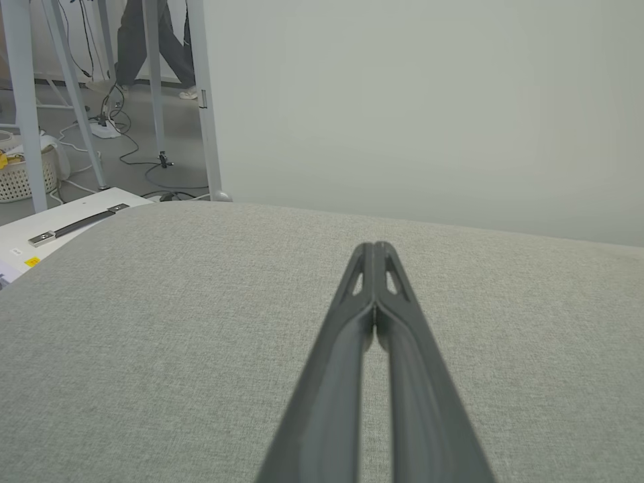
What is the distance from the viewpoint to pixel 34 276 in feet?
1.049

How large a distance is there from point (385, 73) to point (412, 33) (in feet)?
0.229

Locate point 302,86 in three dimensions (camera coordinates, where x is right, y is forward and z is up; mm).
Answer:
(-33, 554, 264)

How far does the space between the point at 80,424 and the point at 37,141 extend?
0.884m

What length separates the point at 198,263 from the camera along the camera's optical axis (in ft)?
1.059

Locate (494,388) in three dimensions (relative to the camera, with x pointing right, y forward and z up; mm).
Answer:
(119, 216, -102)

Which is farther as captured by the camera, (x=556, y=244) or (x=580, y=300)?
(x=556, y=244)

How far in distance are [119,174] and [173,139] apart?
0.451 m

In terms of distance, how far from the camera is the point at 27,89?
2.505ft

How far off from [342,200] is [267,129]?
19.3 cm

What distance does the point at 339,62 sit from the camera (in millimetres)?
523

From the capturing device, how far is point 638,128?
0.475 m

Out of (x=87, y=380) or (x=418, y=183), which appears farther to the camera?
(x=418, y=183)

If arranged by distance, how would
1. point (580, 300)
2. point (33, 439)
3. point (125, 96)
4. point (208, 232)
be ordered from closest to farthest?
point (33, 439), point (580, 300), point (208, 232), point (125, 96)

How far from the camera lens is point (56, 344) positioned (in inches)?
9.75

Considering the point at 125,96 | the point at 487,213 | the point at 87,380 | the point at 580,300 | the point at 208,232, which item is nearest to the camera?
the point at 87,380

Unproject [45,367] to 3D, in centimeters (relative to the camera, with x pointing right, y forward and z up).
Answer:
(-18.2, 23.1, -8.3)

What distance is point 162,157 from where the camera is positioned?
1340mm

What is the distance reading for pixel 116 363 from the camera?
233mm

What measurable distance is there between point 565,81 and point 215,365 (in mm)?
615

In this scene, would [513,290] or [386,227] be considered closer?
[513,290]

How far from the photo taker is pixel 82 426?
19.9cm

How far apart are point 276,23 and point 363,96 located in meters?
0.175
